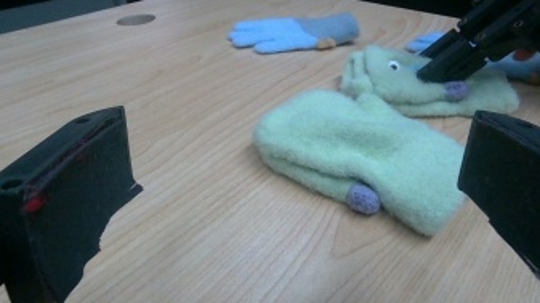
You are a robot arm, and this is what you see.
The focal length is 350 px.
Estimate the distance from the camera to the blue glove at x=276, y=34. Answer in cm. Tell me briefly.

The camera is 35.8 cm from the blue glove at x=276, y=34.

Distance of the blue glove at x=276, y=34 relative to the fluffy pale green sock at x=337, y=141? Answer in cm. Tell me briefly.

It comes to 20.2 cm.

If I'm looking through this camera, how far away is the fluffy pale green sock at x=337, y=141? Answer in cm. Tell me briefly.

Roughly 18.2 cm.

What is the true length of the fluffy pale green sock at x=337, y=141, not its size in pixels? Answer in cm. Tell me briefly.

around 10.3 cm

